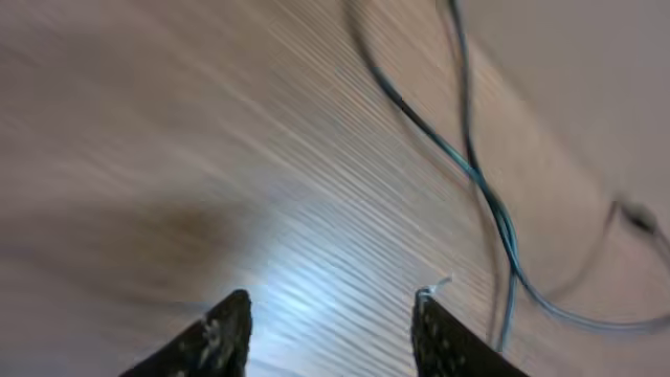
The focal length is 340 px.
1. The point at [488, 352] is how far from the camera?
Roughly 2.5 in.
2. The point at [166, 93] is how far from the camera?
Roughly 6.4 in.
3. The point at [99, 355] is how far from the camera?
Roughly 5.5 in.
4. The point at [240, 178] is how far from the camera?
Roughly 6.8 in.
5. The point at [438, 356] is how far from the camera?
Roughly 2.9 in.
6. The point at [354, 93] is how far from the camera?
Roughly 8.3 in.
